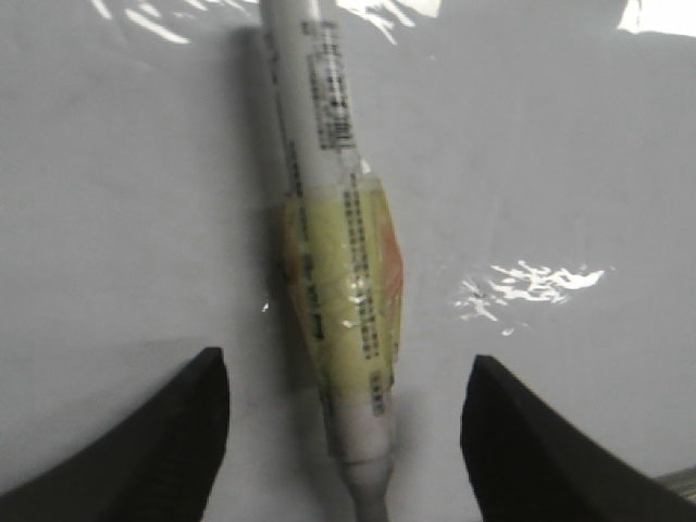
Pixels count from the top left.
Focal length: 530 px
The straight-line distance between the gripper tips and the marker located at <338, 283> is 1.1 inches.
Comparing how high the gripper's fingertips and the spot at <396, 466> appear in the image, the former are higher.
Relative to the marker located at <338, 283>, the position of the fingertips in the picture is lower.
